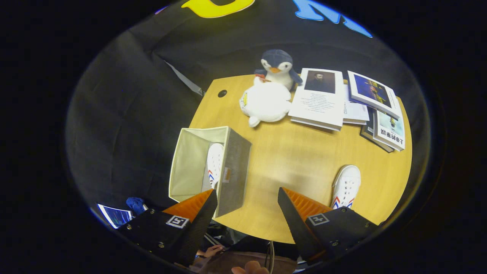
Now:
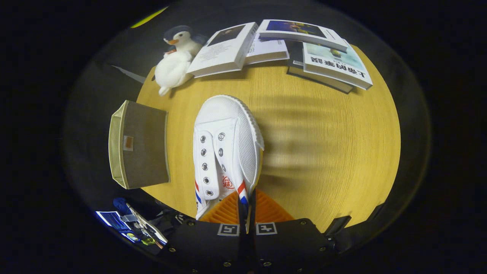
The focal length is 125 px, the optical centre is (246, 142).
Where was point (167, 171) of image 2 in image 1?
[243, 200]
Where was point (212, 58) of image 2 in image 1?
[318, 111]
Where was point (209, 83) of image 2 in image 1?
[300, 129]
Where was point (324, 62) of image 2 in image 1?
[386, 134]
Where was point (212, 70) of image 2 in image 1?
[315, 122]
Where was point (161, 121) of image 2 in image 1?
[247, 152]
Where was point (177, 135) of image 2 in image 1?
[264, 170]
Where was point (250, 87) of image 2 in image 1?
[336, 143]
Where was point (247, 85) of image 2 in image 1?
[333, 141]
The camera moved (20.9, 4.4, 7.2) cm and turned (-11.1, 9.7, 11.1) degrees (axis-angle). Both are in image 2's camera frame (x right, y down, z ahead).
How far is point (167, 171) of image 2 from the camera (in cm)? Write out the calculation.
Same point in image 1: (243, 200)
Lens distortion: too large to triangulate
Estimated depth ≈ 33.3 cm
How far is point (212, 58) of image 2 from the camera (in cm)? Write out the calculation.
Same point in image 1: (318, 111)
Lens distortion: too large to triangulate
Estimated depth ≈ 22.9 cm
